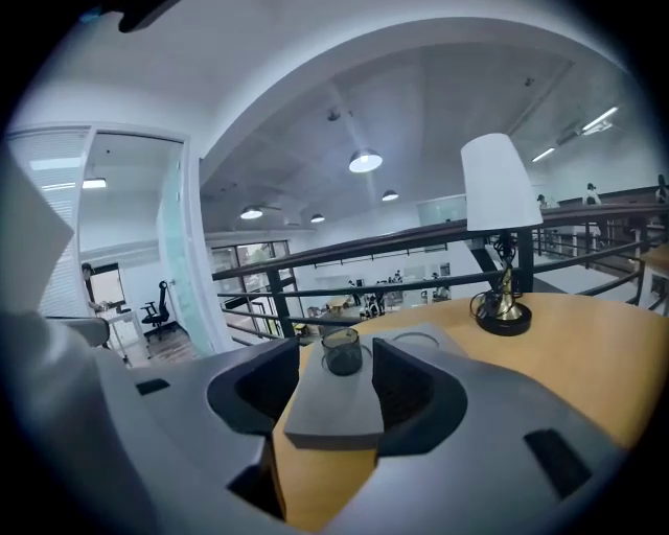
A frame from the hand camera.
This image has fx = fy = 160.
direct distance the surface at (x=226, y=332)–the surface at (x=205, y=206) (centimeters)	379
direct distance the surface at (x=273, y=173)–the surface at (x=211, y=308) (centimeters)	368
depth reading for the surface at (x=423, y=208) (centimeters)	478
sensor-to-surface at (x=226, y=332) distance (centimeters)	121
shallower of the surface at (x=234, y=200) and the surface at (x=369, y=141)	surface at (x=369, y=141)
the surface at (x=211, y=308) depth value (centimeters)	115
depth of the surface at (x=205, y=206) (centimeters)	327
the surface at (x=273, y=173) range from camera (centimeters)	358
